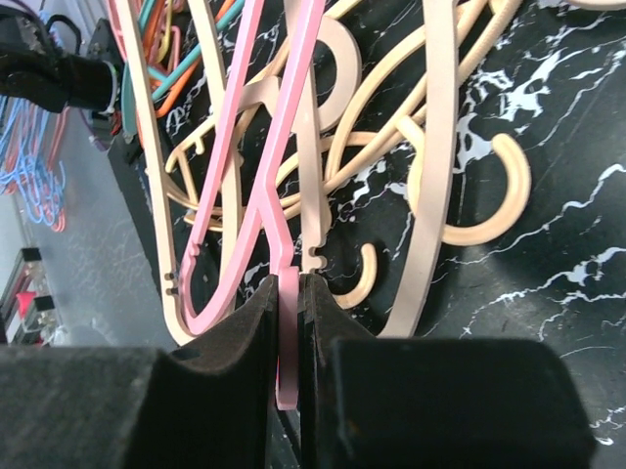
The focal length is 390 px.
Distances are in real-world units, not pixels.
the spot at pixel [420, 249] to the spot at pixel [511, 138] straight line	2.9 inches
the spot at pixel [609, 107] to the spot at pixel [410, 16] straight line	5.1 inches
the spot at pixel [569, 349] to the spot at pixel [454, 287] straight line	2.7 inches
extra camera distance the spot at pixel [454, 287] compared to the spot at pixel [511, 138]	1.7 inches
the spot at pixel [609, 107] camera range	7.3 inches
the spot at pixel [344, 148] depth estimate	10.9 inches
